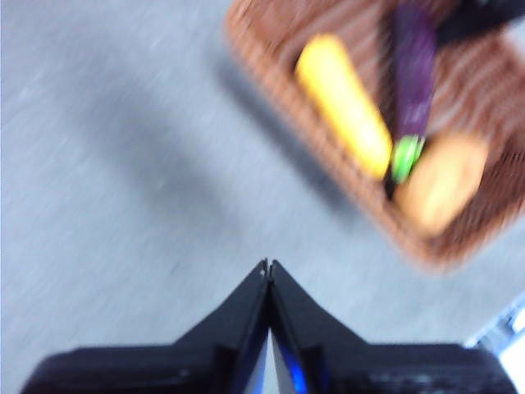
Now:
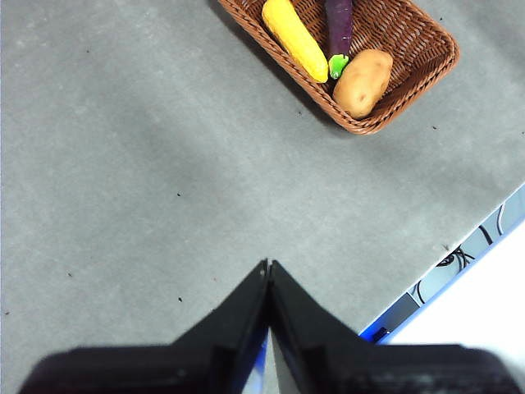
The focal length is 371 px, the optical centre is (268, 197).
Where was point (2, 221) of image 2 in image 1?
out of view
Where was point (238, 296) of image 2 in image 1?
on the gripper
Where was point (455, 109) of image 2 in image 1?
hidden
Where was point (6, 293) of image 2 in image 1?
out of view
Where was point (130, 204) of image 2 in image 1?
[121, 276]
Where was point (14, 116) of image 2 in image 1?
[8, 168]
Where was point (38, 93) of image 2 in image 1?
[37, 146]
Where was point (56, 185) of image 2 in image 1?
[43, 248]
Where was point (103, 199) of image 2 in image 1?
[93, 268]
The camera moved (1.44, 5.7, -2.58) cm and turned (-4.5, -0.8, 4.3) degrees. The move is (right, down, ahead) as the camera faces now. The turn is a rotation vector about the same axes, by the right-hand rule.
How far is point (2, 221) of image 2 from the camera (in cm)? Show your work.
Same point in image 1: out of view, so can't triangulate
Depth ≈ 43.0 cm
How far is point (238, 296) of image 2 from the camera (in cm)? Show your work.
Same point in image 1: it moves with the camera, so can't triangulate
Depth ≈ 10.1 cm
